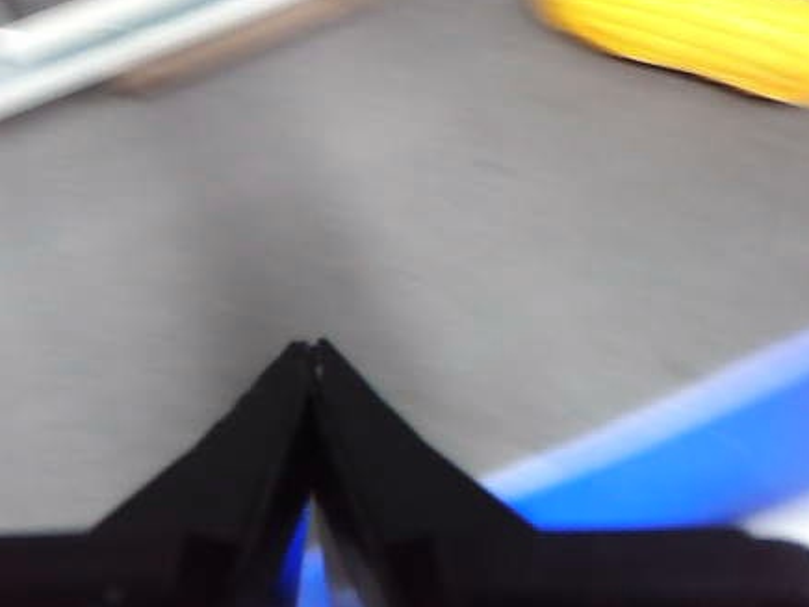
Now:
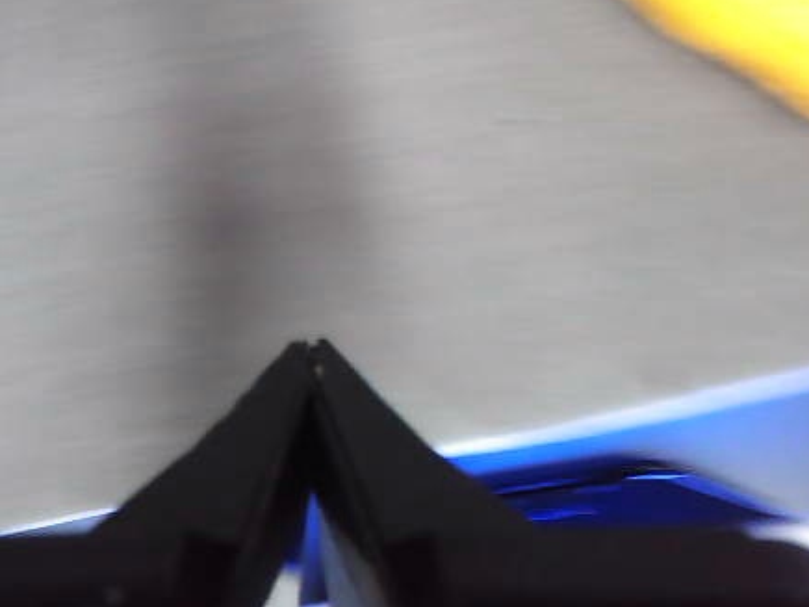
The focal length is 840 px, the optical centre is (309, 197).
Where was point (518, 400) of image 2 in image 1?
[547, 415]
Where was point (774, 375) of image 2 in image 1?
[786, 344]
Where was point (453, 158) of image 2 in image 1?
[440, 210]
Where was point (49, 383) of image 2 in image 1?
[110, 485]
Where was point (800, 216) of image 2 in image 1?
[773, 194]
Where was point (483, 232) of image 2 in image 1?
[481, 269]
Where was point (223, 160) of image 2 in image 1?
[235, 254]
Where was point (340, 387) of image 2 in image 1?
on the gripper
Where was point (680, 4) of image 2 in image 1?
[610, 35]
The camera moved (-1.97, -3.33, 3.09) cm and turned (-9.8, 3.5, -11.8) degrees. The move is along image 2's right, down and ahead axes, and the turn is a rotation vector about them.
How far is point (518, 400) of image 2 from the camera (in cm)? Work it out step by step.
In image 1: (547, 415)
Lens distortion: small
Corrected for the turn = (547, 415) rotated by (9.8, -3.5, 11.8) degrees = (453, 302)
Parallax in y = 302 - 400 = -98 px
Pixels from centre = 302 - 197 = 105 px
Depth = (focal length × move down - pixels from centre × move ahead) / parallax = (840 × (-3.33) - 105 × 3.09) / (-98) = (-2797.2 - 324.45) / (-98) = -3121.65 / (-98) = 31.9 cm
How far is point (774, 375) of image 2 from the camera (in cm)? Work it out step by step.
In image 1: (786, 344)
Lens distortion: small
Corrected for the turn = (786, 344) rotated by (9.8, -3.5, 11.8) degrees = (687, 281)
Parallax in y = 281 - 375 = -94 px
Pixels from centre = 281 - 197 = 84 px
Depth = (focal length × move down - pixels from centre × move ahead) / parallax = (840 × (-3.33) - 84 × 3.09) / (-94) = (-2797.2 - 259.56) / (-94) = -3056.76 / (-94) = 32.5 cm
